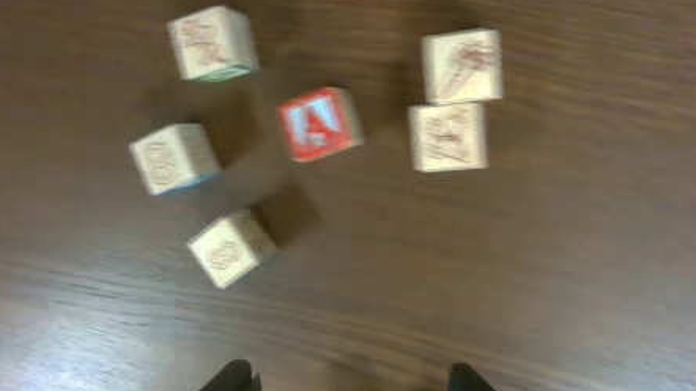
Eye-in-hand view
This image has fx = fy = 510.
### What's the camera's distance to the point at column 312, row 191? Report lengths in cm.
The depth is 29.0 centimeters.

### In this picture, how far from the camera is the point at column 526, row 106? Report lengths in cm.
Somewhere near 25.7 centimeters.

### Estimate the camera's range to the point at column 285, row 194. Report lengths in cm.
About 29.4 centimeters from the camera.

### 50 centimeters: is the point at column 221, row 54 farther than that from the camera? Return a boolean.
False

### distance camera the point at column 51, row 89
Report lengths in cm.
Depth: 32.0 centimeters.

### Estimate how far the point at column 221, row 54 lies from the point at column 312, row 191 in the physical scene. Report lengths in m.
Looks like 0.088 meters.

